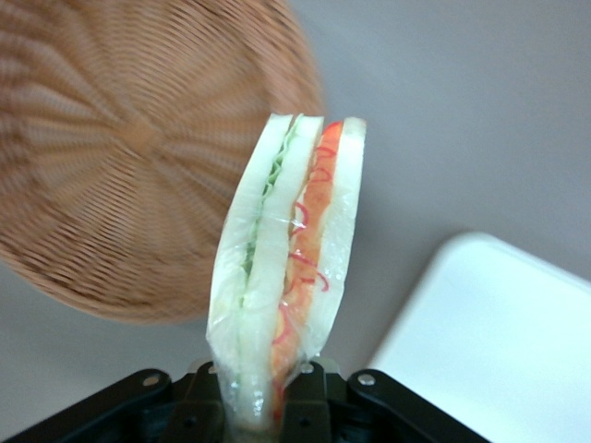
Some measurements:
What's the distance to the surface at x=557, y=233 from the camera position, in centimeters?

Roughly 29.8 cm.

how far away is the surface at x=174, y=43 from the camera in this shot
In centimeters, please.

27.3 cm, roughly.

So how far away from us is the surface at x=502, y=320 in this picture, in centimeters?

Estimated at 32.1 cm.

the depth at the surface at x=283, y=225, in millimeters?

Close to 125 mm.

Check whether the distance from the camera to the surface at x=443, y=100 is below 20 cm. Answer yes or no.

no

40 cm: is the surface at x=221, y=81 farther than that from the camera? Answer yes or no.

no

